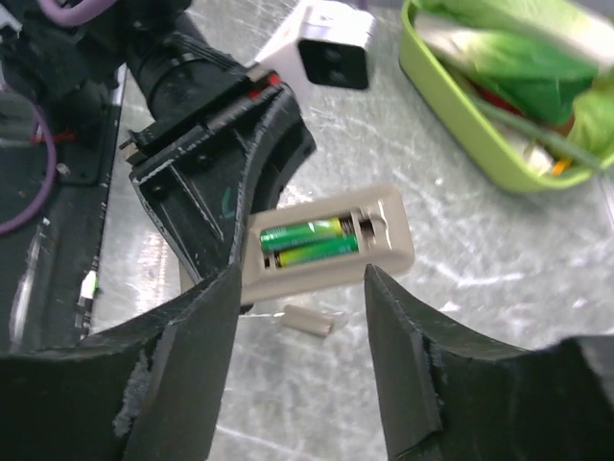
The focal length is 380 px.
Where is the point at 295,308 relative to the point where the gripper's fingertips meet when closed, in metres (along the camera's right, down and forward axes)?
(-0.017, 0.075, 0.292)

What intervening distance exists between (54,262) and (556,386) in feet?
1.59

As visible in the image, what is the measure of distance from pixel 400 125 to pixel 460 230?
17.8cm

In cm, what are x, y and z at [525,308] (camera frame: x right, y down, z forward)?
(28.1, 10.7, 49.7)

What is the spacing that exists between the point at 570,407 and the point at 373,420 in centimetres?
43.4

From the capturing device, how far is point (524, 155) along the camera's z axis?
484mm

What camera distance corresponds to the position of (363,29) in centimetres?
19.8

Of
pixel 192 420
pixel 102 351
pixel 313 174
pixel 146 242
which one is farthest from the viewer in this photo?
pixel 313 174

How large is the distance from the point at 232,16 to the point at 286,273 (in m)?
0.52

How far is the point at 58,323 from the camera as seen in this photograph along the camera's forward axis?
0.39 meters

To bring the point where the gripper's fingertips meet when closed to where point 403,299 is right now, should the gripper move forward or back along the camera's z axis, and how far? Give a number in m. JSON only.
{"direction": "back", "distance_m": 0.044}

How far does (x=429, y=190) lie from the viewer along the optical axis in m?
0.53

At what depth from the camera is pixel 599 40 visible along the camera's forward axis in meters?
0.49

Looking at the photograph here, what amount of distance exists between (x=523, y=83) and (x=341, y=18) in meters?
0.34

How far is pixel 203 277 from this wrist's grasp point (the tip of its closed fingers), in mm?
71

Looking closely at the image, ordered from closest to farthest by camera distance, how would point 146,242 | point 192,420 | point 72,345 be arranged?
point 192,420
point 72,345
point 146,242

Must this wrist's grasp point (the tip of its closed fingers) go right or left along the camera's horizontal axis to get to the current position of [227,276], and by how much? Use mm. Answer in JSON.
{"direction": "left", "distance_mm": 25}

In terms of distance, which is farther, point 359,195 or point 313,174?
point 313,174

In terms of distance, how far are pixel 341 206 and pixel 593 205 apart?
56.5 centimetres

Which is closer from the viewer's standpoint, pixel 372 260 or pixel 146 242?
pixel 372 260

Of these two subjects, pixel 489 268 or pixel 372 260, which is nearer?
pixel 372 260

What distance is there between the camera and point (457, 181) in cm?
54.6

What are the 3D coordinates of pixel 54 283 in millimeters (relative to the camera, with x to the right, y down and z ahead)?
(-280, 60, 402)

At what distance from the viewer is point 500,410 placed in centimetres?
4.4

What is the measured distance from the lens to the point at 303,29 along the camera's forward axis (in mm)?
201

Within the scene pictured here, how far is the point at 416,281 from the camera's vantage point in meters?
0.48

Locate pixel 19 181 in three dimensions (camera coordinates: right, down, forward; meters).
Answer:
(-0.338, -0.053, 0.428)
